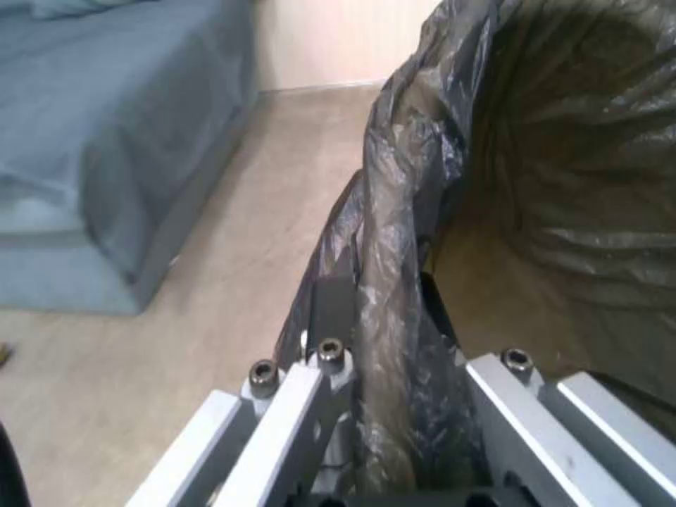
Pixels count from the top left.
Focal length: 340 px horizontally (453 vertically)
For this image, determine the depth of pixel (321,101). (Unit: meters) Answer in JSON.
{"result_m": 1.159}
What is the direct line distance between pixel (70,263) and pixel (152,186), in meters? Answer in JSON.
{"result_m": 0.174}
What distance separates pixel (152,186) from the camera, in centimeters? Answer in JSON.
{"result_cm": 59.6}
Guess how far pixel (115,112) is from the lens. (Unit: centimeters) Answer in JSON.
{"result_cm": 53.4}
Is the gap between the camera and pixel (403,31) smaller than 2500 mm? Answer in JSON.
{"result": true}
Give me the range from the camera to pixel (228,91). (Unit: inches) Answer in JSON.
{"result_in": 34.0}
